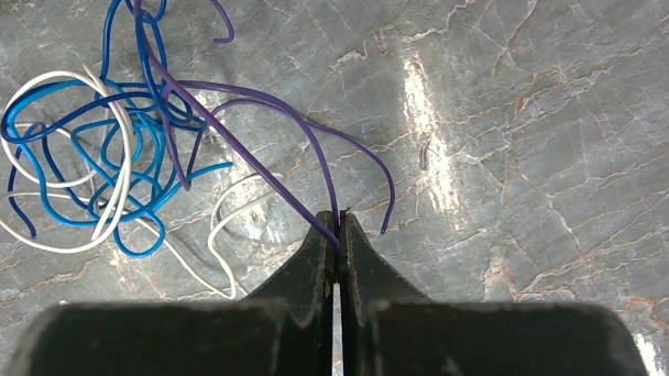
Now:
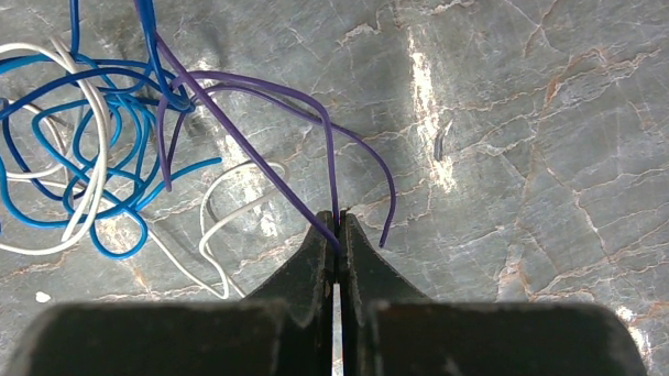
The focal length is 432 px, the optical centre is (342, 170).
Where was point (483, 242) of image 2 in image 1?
[468, 244]
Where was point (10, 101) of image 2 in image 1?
[46, 125]
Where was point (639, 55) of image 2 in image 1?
[595, 72]
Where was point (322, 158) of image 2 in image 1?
[319, 170]
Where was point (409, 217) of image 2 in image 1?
[400, 222]
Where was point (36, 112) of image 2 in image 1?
[67, 134]
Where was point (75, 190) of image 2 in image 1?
[98, 203]
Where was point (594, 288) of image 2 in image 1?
[573, 286]
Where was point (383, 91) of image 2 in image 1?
[371, 109]
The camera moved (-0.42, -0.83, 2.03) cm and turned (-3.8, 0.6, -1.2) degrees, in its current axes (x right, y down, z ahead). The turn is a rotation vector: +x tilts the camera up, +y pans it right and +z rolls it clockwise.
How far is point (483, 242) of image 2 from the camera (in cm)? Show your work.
Match in image 1: (468, 244)
Lens distortion: small
With the camera's turn undone = (468, 244) rotated by (3.8, -0.6, 1.2) degrees = (461, 217)
Shift in y = 217 - 242 = -25 px
Pixels from centre = 217 - 170 = 47 px
Depth = (focal length × move down - pixels from centre × move ahead) / shift = (432 × (-0.83) - 47 × 2.03) / (-25) = (-358.56 - 95.41) / (-25) = -453.97 / (-25) = 18.2 cm
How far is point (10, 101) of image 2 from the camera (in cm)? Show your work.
Match in image 1: (46, 125)
Lens distortion: small
With the camera's turn undone = (46, 125) rotated by (3.8, -0.6, 1.2) degrees = (38, 89)
Shift in x = 38 - 10 = 28 px
Pixels from centre = 38 - 342 = -304 px
Depth = (focal length × move right - pixels from centre × move ahead) / shift = (432 × (-0.42) - (-304) × 2.03) / 28 = (-181.44 - (-617.12)) / 28 = 435.68 / 28 = 15.6 cm
